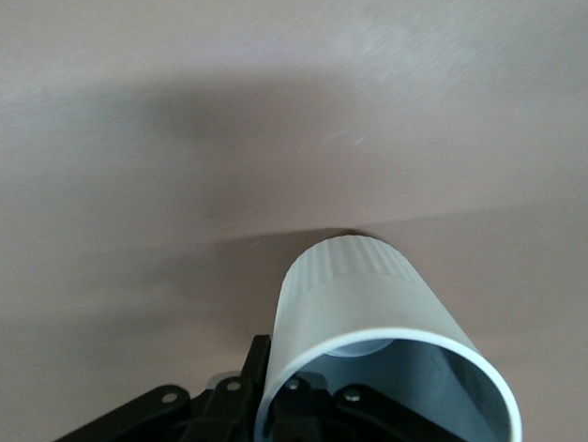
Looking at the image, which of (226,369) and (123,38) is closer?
(123,38)

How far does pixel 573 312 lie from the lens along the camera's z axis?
0.215 metres

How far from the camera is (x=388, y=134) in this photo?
0.186m

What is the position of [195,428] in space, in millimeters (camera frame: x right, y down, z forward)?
(-24, 51, 89)

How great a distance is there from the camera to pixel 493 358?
0.753 ft

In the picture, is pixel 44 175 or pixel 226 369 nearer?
pixel 44 175

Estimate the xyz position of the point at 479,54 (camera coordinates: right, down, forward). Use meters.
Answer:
(0.088, -0.079, 0.171)

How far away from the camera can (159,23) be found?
0.572 feet

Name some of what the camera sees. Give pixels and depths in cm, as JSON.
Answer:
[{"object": "cup", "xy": [361, 296], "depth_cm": 13.5}]

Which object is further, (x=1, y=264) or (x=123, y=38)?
(x=1, y=264)

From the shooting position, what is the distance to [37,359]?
0.251 metres

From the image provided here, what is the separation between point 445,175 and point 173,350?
0.661 ft

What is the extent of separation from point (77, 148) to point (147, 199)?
0.045 meters

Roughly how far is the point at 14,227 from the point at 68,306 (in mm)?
58

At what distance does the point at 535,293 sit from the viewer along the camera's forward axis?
212 mm

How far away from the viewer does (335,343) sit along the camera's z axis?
11.5 centimetres

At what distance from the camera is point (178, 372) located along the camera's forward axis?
24.7 cm

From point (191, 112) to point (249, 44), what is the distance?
4.5 cm
